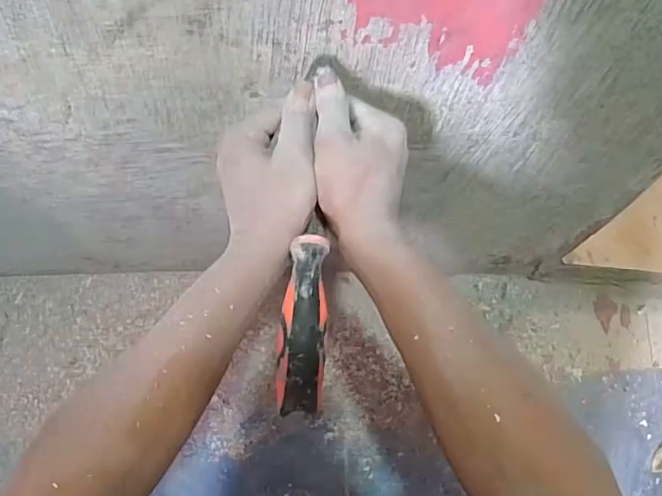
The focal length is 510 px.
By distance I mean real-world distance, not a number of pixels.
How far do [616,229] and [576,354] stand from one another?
0.245 metres

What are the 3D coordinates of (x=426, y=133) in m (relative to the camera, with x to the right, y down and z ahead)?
(0.092, -0.111, 0.474)

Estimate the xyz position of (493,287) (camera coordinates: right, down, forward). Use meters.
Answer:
(0.270, 0.060, 0.806)

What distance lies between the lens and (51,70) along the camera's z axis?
0.350m

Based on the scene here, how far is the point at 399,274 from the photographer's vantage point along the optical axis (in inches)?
13.21

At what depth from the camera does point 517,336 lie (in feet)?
2.584

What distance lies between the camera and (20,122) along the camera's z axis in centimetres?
39.7

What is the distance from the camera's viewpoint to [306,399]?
0.326m

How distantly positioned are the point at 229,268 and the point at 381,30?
209 mm

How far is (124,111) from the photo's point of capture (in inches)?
16.31

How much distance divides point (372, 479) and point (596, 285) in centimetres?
53.4

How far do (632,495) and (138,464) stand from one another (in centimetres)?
81.9

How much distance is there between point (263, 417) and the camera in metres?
0.678

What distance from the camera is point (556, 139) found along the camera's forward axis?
47.6cm

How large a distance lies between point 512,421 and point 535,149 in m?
0.311

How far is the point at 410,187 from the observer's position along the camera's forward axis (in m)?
0.570

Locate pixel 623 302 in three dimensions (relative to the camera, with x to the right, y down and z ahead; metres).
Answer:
(0.553, 0.086, 0.832)
